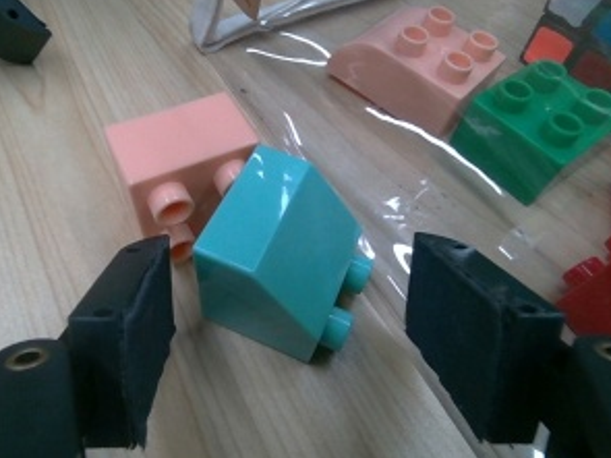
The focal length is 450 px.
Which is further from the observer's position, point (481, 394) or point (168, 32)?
point (168, 32)

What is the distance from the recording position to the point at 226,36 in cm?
16.7

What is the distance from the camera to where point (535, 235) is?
13.7 centimetres

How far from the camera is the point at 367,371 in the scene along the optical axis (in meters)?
0.108

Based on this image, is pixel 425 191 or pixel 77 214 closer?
pixel 77 214

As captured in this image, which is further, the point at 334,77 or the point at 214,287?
the point at 334,77

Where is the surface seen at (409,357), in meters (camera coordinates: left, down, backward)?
(-0.024, 0.031, -0.111)

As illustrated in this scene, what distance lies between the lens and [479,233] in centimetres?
13.5

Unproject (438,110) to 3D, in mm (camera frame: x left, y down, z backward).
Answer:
(-40, -36, -145)

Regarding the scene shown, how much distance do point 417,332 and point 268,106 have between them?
0.090 metres

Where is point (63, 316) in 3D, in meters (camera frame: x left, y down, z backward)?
(0.059, 0.021, -0.104)

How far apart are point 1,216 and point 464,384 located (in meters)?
0.122

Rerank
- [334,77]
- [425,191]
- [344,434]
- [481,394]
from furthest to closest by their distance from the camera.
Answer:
[334,77] > [425,191] > [344,434] > [481,394]

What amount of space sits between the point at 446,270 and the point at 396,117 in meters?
0.087

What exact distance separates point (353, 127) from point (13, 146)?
10.9 cm

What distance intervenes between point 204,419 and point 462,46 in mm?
134

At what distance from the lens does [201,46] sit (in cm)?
16.5

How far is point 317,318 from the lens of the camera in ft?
0.312

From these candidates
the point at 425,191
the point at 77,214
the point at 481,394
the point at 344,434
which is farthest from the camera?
the point at 425,191

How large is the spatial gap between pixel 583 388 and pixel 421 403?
4.9 cm

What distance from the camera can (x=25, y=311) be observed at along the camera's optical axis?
103 millimetres

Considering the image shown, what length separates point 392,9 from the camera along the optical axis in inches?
7.68

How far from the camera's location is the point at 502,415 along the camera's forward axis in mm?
72
